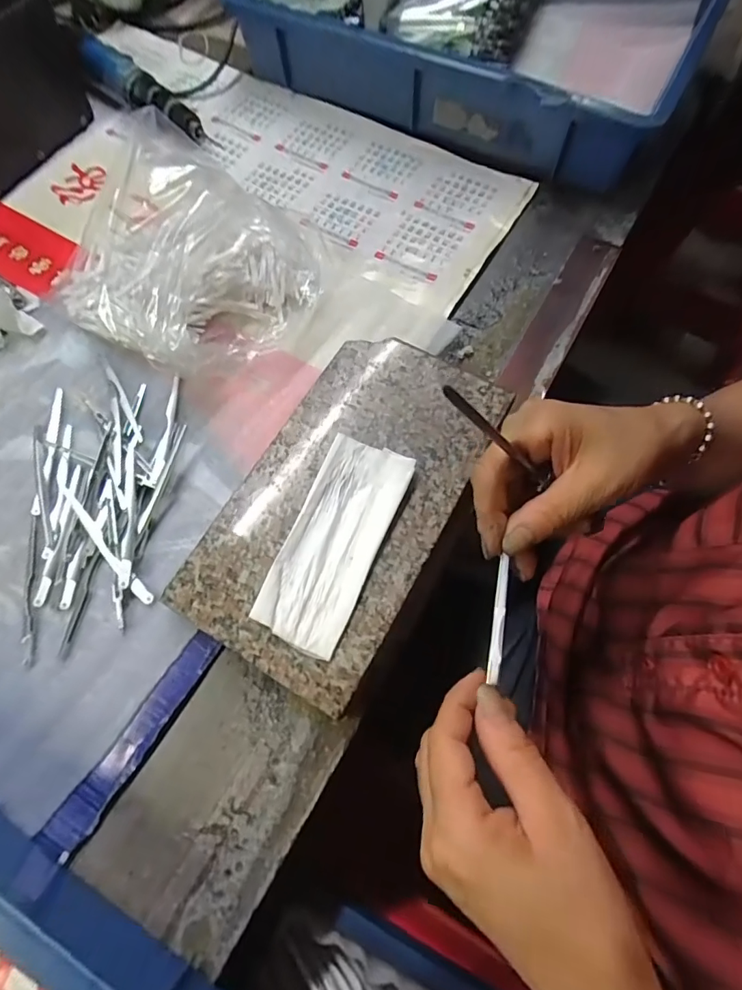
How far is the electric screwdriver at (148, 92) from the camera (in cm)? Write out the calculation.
Edge pixels: (81, 60), (218, 144)
True span parallel to the image plane ≈ 16.5 cm
Span in pixels = √((218 − 81)² + (144 − 60)²) = 161 px
Focal length ≈ 480 px
Distance = focal length × true span / span in pixels = 480 × 16.5 / 161 = 49.2 cm
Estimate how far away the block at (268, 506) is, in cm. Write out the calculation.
Edge pixels: (451, 365), (251, 664)
True span parallel to the image plane ≈ 24.8 cm
Span in pixels = √((451 − 251)² + (664 − 365)²) = 360 px
Distance = focal length × true span / span in pixels = 480 × 24.8 / 360 = 33.1 cm
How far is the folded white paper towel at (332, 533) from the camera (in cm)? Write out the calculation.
Edge pixels: (383, 448), (291, 647)
True span parallel to the image plane ≈ 13.8 cm
Span in pixels = √((383 − 291)² + (647 − 448)²) = 219 px
Distance = focal length × true span / span in pixels = 480 × 13.8 / 219 = 30.2 cm
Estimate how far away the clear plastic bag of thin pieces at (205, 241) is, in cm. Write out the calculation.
Edge pixels: (92, 204), (310, 310)
True span parallel to the image plane ≈ 19.2 cm
Span in pixels = √((310 − 92)² + (310 − 204)²) = 242 px
Distance = focal length × true span / span in pixels = 480 × 19.2 / 242 = 38.1 cm
